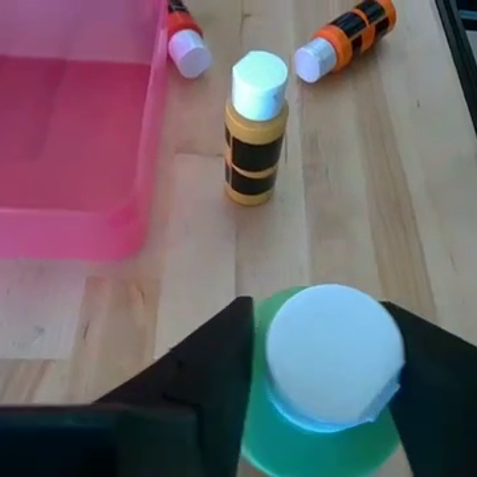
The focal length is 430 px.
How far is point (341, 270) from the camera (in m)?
0.269
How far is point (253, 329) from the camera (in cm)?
10.2
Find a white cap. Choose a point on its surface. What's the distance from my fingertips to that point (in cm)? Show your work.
Where the fingertips would meet: pixel (315, 317), depth: about 11.0 cm
White cap: pixel (261, 72), depth: about 20.4 cm
Forward = object depth - fingertip depth = 20.4 - 11.0 = 9.4 cm
Right of the fingertips: about -1.7 cm
Down from the fingertips: about -10.0 cm
Distance = sqrt(forward^2 + right^2 + down^2) = sqrt(9.4^2 + (-1.7)^2 + (-10.0)^2) = 13.8 cm
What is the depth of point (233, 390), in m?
0.079
